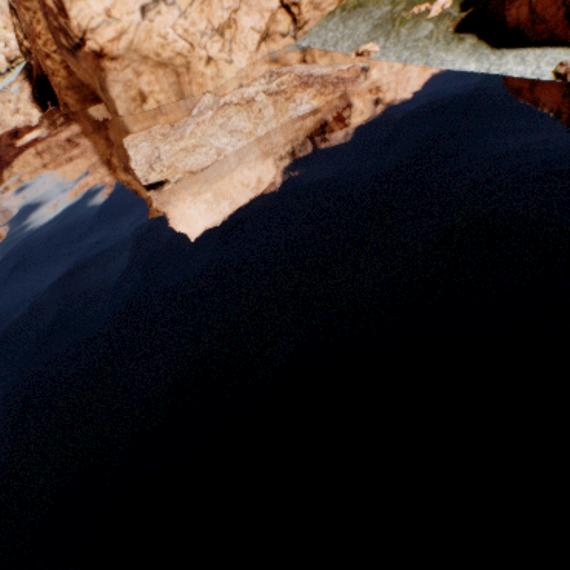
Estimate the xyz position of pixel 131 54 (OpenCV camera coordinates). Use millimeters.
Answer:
(-10714, -16081, 33076)

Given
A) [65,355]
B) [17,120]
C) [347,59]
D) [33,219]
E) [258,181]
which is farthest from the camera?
[17,120]

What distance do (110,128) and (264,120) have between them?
15.6 metres

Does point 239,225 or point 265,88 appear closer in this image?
point 239,225

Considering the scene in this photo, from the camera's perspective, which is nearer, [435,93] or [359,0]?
[435,93]

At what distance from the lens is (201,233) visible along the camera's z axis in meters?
19.0

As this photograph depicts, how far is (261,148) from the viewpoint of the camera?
23.1 metres

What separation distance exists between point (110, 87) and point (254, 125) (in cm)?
1693

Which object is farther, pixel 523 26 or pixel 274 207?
pixel 523 26

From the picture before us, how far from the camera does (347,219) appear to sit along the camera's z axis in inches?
655

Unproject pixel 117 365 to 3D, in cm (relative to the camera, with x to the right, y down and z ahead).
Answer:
(-511, 243, 1454)

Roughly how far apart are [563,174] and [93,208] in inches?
787

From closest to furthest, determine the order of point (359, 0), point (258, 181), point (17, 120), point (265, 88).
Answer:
point (258, 181), point (265, 88), point (359, 0), point (17, 120)

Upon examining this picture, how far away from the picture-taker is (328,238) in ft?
53.1

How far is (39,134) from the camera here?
40294 millimetres

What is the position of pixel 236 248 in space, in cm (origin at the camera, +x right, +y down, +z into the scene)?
(-178, -132, 1738)

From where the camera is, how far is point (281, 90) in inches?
953

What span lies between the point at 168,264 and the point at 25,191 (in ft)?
59.2

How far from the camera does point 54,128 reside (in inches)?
1572

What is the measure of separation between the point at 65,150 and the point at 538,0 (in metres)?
29.2

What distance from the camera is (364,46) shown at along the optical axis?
92.3ft

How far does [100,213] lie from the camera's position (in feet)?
77.1

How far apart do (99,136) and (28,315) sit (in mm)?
19602
